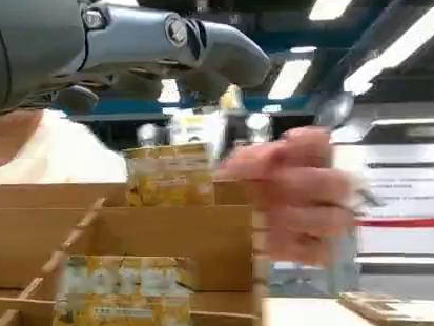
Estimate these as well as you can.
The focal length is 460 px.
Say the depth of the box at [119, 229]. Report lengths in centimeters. 26.3cm.
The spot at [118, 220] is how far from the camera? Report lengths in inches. 10.3in.
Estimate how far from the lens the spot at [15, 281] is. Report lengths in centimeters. 26.7cm.
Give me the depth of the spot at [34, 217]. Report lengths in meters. 0.266m.
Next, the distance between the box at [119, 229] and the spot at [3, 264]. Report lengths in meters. 0.080m.
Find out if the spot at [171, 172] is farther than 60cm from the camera No.
